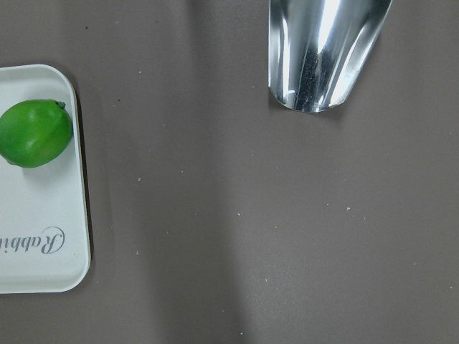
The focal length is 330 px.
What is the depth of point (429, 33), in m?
0.30
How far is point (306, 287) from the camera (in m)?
0.33
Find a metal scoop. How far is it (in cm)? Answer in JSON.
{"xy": [323, 39], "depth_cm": 28.0}
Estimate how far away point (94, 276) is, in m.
0.34
